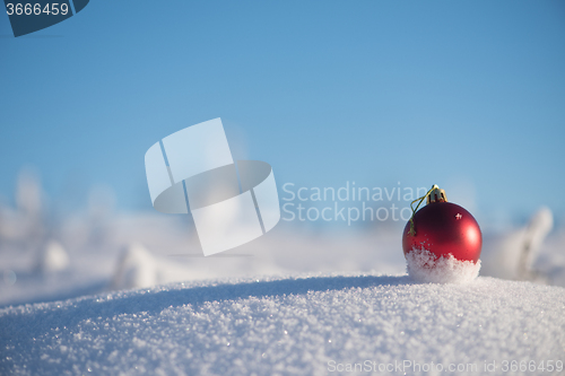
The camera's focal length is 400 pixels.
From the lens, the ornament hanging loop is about 0.323 meters away.
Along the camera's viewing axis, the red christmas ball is 0.292 meters out.
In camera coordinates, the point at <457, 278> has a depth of 0.302 meters.
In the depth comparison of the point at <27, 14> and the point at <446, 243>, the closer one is the point at <446, 243>.
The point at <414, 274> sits 0.312 meters from the camera.
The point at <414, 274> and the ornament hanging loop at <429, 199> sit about 0.061 meters from each other.
